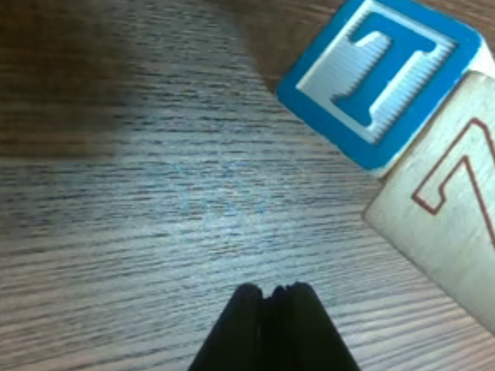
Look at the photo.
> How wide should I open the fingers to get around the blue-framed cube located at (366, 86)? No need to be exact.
Around 3 centimeters
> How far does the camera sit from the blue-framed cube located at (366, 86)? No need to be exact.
Around 10 centimeters
